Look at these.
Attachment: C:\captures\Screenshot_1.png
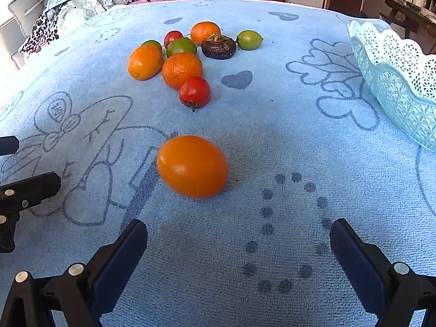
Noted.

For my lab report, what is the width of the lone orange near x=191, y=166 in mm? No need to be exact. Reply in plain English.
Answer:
Edge to edge, the lone orange near x=191, y=166 spans 43 millimetres.
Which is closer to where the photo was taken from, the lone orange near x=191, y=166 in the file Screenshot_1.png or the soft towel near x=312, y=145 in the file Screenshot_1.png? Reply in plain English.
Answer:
Of the lone orange near x=191, y=166 in the file Screenshot_1.png and the soft towel near x=312, y=145 in the file Screenshot_1.png, the one in front from the camera's view is the lone orange.
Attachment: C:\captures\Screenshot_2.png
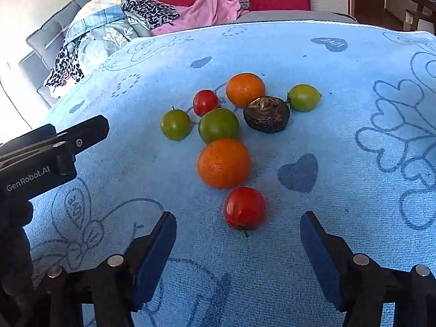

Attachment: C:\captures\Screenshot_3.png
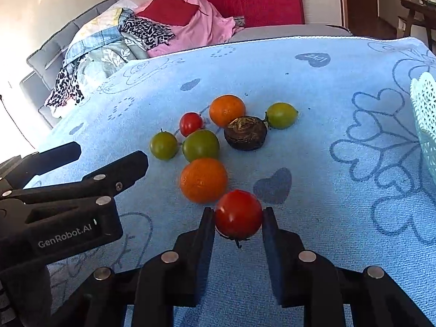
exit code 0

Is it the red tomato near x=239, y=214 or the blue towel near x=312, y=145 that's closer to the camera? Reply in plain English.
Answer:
In the depth comparison of the red tomato near x=239, y=214 and the blue towel near x=312, y=145, the closer one is the red tomato.
